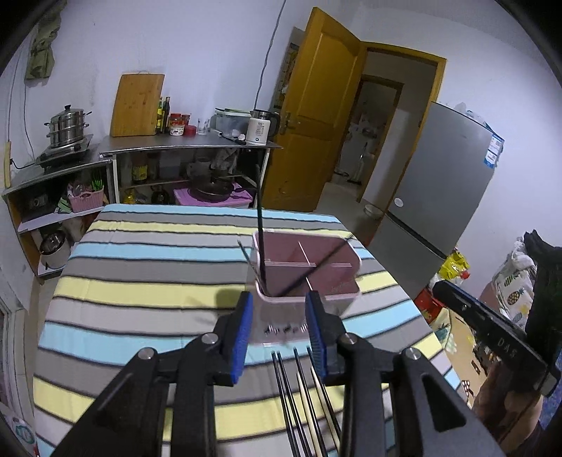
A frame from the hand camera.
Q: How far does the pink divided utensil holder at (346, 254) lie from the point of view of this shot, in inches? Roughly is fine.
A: 12
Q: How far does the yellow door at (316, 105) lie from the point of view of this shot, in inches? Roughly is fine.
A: 59
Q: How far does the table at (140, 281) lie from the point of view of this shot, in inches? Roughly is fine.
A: 12
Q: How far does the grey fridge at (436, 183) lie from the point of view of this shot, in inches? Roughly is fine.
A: 36
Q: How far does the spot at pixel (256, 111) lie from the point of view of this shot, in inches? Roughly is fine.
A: 47
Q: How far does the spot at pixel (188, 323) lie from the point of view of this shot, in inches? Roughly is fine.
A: 11
